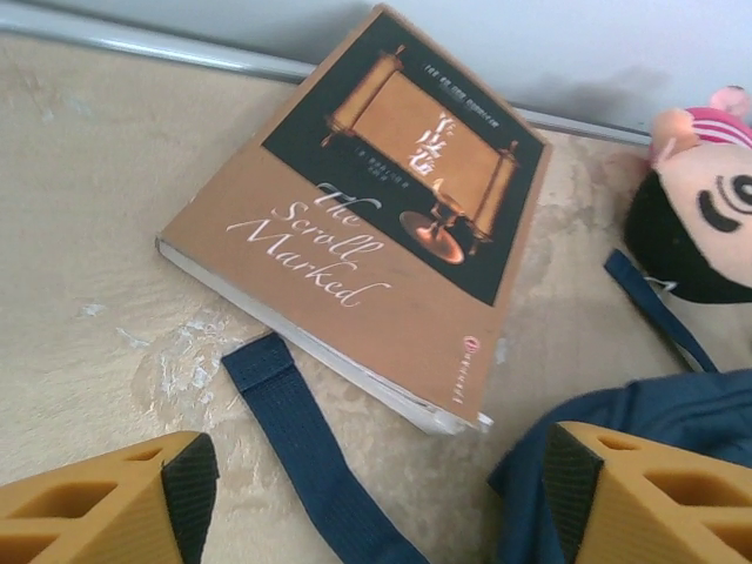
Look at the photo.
Q1. To get the tool pointing straight at the book at (x=364, y=226), which way do I go and by how much? (Unit: centimetres)
A1. left: 0.5, then up: 0.1

Q2. how much further does the gripper need to advance to be level with the book at (x=364, y=226)
(Unit: centimetres) Number only.
A2. 13.2

